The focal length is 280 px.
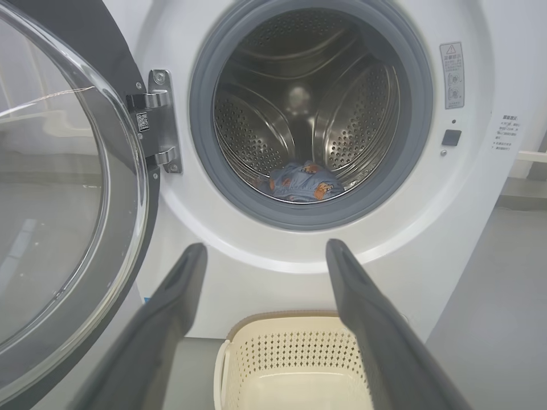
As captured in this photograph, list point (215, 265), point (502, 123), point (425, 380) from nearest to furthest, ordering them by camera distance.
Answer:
point (425, 380), point (502, 123), point (215, 265)

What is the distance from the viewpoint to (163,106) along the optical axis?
374 millimetres

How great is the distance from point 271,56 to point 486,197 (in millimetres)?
531

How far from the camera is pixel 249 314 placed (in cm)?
53.1

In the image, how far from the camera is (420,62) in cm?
35.2

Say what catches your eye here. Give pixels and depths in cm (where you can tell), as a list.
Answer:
- perforated steel drum (366, 107)
- steel hinge (159, 122): 37.8 cm

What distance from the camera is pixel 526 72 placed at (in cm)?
33.5

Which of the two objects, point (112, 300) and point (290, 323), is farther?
point (290, 323)

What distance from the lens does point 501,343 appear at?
0.61 metres

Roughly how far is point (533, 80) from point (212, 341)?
68.9 cm

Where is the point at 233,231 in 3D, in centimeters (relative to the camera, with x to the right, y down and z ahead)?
(-6.6, 4.6, 47.2)

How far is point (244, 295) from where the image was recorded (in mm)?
511

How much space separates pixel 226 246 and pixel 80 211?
0.785ft

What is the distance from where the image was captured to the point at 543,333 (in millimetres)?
635

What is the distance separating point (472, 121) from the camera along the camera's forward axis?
378 mm

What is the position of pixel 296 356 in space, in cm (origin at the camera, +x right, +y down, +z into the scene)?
(4.5, 29.9, 53.2)

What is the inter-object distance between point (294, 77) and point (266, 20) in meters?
0.36

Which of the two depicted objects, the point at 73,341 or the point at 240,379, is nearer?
the point at 73,341
